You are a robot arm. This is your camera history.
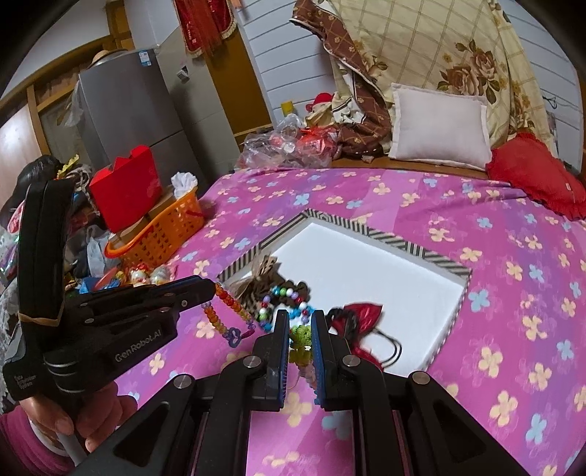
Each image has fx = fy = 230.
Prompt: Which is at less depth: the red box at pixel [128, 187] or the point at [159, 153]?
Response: The red box at pixel [128, 187]

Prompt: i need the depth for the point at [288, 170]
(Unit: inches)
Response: ~31.5 inches

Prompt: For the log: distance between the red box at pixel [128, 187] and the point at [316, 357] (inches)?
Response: ~23.1 inches

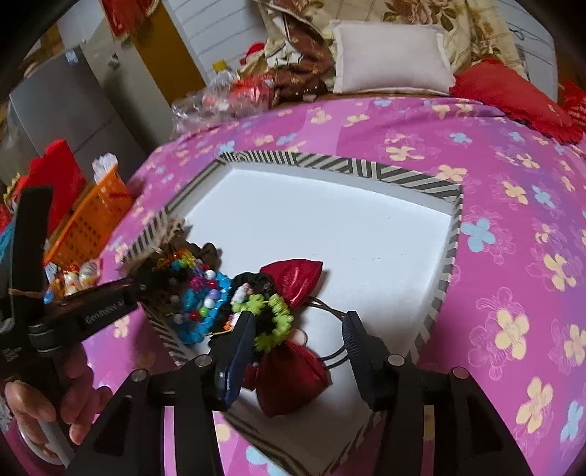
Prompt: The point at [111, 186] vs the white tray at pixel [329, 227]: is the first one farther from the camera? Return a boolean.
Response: True

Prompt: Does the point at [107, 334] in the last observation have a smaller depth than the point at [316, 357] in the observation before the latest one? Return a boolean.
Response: False

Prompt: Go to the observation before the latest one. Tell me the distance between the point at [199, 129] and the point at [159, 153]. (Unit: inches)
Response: ~20.9 inches

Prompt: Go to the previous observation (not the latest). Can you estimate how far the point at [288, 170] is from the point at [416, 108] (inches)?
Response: ~23.1 inches

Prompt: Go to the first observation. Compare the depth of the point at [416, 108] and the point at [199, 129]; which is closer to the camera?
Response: The point at [416, 108]

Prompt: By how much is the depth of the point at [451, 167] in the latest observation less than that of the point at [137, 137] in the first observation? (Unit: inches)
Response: 28.3 inches

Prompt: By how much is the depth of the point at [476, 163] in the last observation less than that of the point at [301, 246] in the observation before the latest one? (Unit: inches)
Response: 8.8 inches

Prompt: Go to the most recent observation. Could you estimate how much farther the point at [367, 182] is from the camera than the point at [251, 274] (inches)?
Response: ~1.8 inches

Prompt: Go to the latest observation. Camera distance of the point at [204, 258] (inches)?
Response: ~8.3 inches

